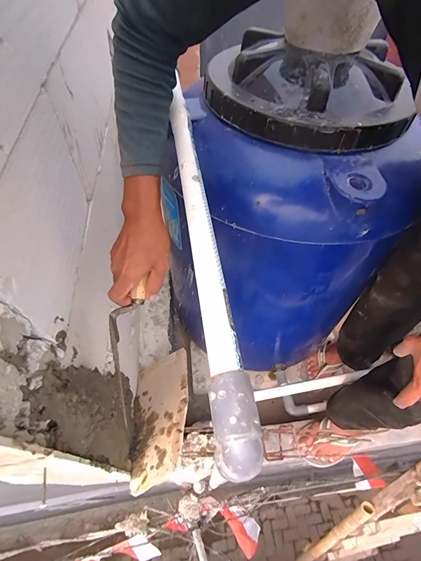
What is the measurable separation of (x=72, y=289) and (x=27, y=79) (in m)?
0.26

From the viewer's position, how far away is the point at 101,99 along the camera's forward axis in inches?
26.57

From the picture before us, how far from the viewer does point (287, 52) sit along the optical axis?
21.62 inches

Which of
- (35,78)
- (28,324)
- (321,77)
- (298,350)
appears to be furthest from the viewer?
(298,350)

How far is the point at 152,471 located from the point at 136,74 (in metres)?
0.72

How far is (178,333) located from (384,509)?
1101 millimetres

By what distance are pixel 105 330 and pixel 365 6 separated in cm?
72.7

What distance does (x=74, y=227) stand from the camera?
46.7cm

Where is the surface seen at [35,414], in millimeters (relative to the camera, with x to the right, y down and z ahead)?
(-193, 148, 326)

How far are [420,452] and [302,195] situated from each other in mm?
1602

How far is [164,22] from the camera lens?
0.29 meters

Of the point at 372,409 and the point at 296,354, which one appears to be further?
the point at 296,354

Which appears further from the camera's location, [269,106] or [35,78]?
[269,106]

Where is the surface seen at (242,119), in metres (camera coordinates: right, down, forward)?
(0.057, -0.288, 0.530)

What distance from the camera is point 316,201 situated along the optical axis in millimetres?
508

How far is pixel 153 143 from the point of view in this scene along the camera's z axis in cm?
38.7

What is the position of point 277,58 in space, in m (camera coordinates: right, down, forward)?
(0.124, -0.411, 0.548)

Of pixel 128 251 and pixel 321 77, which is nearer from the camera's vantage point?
pixel 128 251

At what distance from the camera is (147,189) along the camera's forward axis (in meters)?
0.40

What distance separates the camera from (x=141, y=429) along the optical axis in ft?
2.45

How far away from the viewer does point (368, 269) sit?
0.68 m

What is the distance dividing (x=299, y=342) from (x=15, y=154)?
891 mm

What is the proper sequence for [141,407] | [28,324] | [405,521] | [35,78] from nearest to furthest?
1. [28,324]
2. [35,78]
3. [141,407]
4. [405,521]
